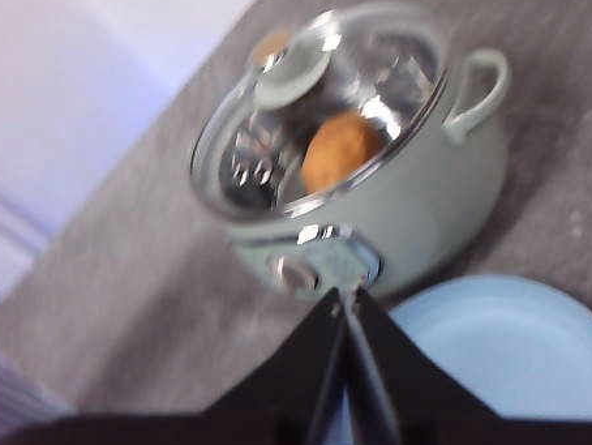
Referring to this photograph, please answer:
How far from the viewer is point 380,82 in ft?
1.75

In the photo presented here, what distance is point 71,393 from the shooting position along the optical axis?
64.3 centimetres

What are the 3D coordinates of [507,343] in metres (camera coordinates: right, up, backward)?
(0.142, -0.081, -0.389)

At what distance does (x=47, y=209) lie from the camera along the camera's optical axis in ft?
5.13

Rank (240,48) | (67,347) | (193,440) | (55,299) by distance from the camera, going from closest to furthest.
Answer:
(193,440), (67,347), (55,299), (240,48)

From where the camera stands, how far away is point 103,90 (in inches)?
59.90

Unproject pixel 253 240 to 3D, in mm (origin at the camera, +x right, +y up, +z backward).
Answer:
(-30, -13, -429)

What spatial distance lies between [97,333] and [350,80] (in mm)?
398

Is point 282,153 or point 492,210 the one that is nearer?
point 492,210

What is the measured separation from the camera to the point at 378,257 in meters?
0.41

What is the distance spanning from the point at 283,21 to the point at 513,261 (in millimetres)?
649

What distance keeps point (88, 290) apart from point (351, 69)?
1.434ft

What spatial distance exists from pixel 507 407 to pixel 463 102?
20.0 centimetres

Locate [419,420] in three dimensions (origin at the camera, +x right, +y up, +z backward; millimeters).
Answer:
(16, -26, -77)

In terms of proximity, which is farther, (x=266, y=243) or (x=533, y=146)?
(x=533, y=146)

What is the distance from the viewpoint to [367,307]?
117 mm

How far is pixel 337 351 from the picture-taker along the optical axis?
107mm

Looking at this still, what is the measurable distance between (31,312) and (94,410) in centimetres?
24.8

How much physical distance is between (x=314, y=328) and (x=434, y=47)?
0.37 meters

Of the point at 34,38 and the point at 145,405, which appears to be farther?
the point at 34,38

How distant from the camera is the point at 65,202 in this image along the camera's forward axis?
1578 mm

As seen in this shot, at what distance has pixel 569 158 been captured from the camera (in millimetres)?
455

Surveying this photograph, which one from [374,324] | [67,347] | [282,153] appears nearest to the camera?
[374,324]
